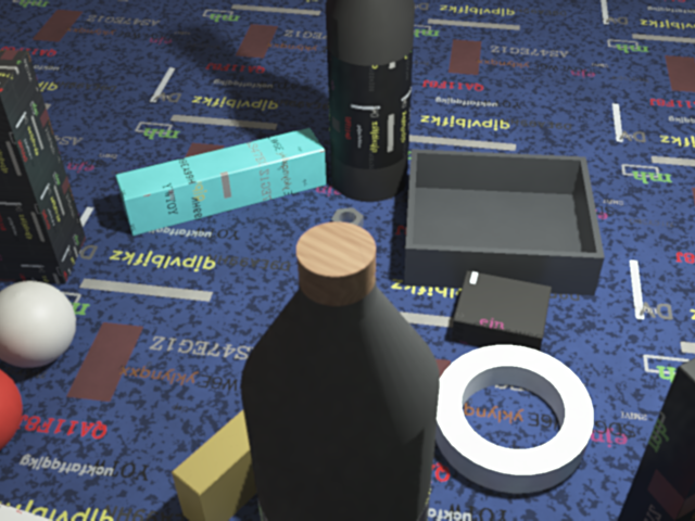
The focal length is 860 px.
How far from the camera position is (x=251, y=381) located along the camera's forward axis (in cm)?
36.5

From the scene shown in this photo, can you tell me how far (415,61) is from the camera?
1.013 metres

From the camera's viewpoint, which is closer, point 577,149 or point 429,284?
point 429,284

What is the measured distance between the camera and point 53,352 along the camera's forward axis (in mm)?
660

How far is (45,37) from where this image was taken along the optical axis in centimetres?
106.2

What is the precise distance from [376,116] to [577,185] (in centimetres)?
20.6

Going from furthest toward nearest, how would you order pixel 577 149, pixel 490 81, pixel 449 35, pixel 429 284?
1. pixel 449 35
2. pixel 490 81
3. pixel 577 149
4. pixel 429 284

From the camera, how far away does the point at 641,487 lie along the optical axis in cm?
53.6

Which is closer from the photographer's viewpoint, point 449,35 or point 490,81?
point 490,81

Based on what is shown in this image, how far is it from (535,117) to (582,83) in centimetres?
9.5

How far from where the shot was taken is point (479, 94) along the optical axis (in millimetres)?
959

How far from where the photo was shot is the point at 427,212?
0.810 metres

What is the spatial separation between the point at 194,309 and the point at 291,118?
0.949ft

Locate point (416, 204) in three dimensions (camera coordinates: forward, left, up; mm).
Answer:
(818, -66, 54)

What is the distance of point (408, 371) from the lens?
0.351 metres

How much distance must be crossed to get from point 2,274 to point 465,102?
0.508 metres

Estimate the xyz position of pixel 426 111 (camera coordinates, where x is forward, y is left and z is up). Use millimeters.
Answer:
(937, -86, 164)

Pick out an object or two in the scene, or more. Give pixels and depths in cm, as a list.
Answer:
- ball [29, 323]: 64.2 cm
- bottle [340, 394]: 33.8 cm
- box [222, 180]: 79.4 cm
